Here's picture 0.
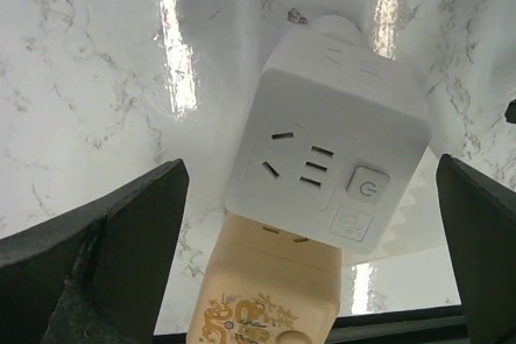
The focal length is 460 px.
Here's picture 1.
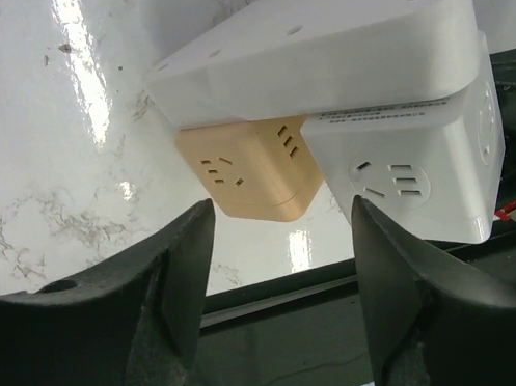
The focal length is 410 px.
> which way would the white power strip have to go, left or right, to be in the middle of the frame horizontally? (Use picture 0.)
left
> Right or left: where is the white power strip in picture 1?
right
